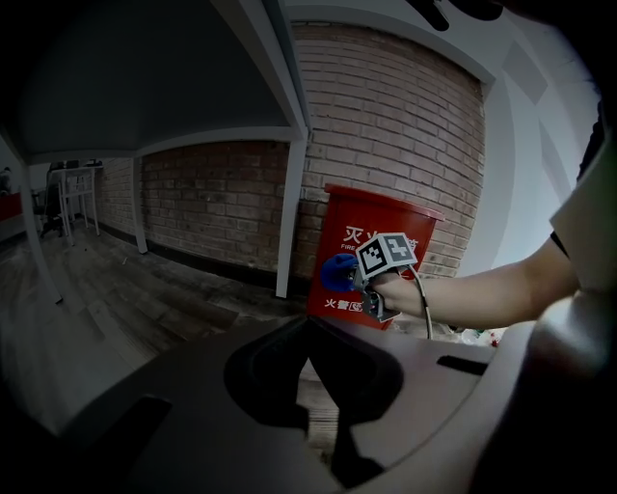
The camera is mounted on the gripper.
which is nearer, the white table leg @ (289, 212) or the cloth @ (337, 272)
That would be the cloth.
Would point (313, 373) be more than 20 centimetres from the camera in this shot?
yes
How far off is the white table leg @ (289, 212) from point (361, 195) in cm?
Estimated: 27.9 centimetres.
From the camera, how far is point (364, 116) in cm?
45.3 centimetres or so.
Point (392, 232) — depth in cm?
Point (392, 232) sits about 36.6 centimetres away.
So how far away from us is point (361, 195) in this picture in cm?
Looks like 34.0 centimetres.
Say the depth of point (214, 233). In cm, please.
Its depth is about 68.3 centimetres.
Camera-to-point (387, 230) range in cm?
About 36.7 centimetres from the camera.
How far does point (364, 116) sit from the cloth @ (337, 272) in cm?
Looks like 61.8 centimetres.
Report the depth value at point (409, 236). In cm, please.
Depth: 36.5 centimetres.
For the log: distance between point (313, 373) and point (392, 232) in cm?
About 49.2 centimetres apart.
